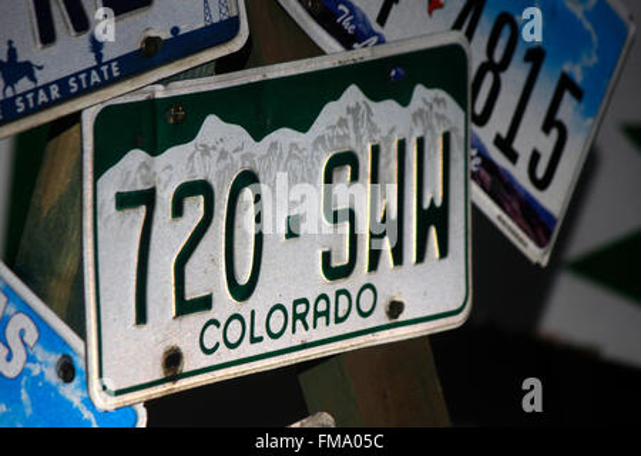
Between pixel (560, 123) and pixel (319, 30), the one closer to the camera is pixel (319, 30).
Pixel (7, 375) lies at roughly thirty-one inches from the camera.
The photo places the white license plate at (277, 217) at a depth of thirty-one inches.
The distance of pixel (560, 123) from the white license plate at (277, 217) is about ten inches.
